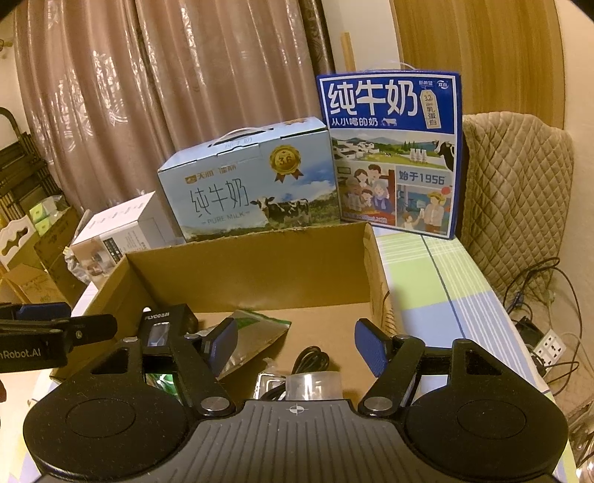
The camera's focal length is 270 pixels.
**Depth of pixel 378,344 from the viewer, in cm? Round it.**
10

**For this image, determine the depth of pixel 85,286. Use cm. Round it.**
100

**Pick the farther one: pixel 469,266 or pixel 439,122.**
pixel 469,266

